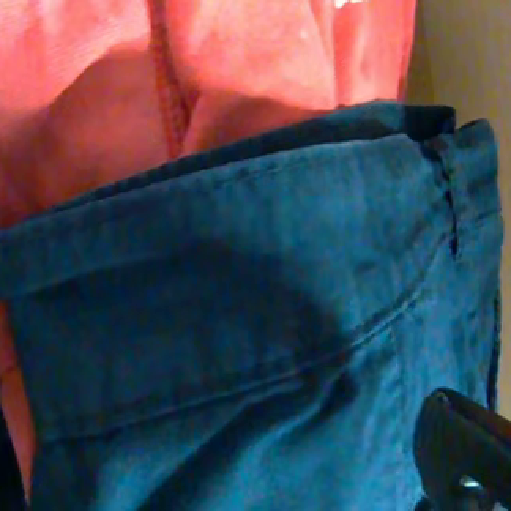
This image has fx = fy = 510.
In image coordinates, the gripper lies on the following side of the navy shorts at x=273, y=306: left.
Carrying the navy shorts at x=273, y=306 to the red T-shirt at x=164, y=87 means a horizontal move to the left in the frame.
In image terms, the vertical direction the navy shorts at x=273, y=306 must move to reach the red T-shirt at x=164, y=87 is up.
